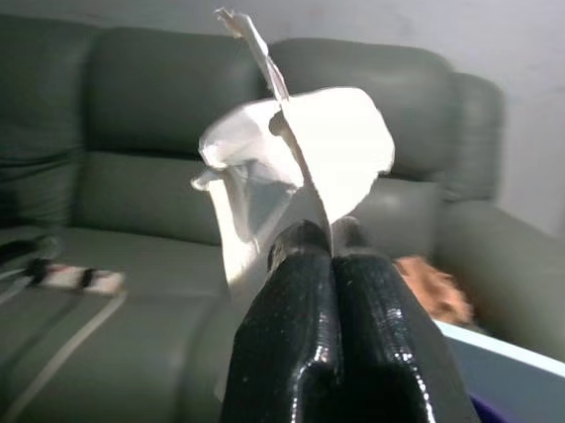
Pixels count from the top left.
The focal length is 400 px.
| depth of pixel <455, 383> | 5.9 cm |
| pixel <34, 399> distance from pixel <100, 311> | 17.0 cm |
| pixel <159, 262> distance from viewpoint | 92.9 cm |
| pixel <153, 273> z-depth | 88.9 cm |
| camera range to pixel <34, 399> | 65.0 cm |
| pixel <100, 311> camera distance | 76.5 cm |
